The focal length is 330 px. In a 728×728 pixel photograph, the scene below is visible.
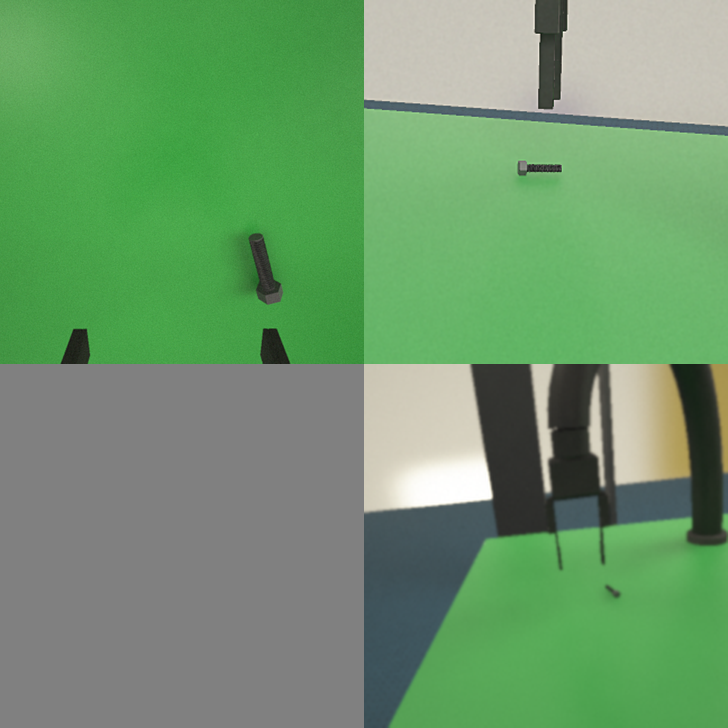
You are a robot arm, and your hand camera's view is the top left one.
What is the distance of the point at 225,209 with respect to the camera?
178 millimetres

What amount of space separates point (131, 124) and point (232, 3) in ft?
0.23

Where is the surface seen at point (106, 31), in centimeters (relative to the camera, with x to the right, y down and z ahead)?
(-3.4, -6.7, 14.8)

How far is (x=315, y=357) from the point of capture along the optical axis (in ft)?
0.70

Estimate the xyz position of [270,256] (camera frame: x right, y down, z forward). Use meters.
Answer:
(0.049, 0.042, 0.188)

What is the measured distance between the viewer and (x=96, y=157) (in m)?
0.17

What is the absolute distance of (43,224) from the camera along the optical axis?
177 mm

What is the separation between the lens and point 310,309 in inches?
7.92

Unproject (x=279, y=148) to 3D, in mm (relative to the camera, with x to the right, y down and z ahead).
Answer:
(49, -17, 168)

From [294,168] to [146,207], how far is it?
0.259ft

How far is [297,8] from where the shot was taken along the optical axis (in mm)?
148

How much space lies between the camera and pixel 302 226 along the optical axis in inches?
7.21

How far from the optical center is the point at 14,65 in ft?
0.49

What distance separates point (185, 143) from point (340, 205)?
0.292ft

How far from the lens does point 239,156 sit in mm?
169

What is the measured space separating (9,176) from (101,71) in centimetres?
7.3

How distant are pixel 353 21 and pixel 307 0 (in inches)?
0.91
